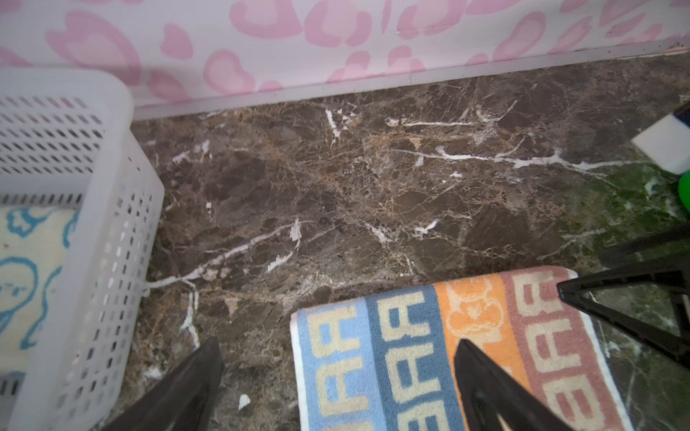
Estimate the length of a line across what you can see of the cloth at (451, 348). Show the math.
True span ≈ 26.4 cm
Endpoints: (293, 348), (599, 348)
Apparent span = 599 - 293 = 306 px
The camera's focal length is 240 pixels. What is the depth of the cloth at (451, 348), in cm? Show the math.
Distance from the camera = focal length * true span / apparent span = 240 * 26.4 / 306 = 20.7 cm
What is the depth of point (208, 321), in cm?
22.2
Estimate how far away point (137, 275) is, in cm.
21.0
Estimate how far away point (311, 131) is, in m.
0.28
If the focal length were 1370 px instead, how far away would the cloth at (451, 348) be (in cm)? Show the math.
Distance from the camera = focal length * true span / apparent span = 1370 * 26.4 / 306 = 118.2 cm
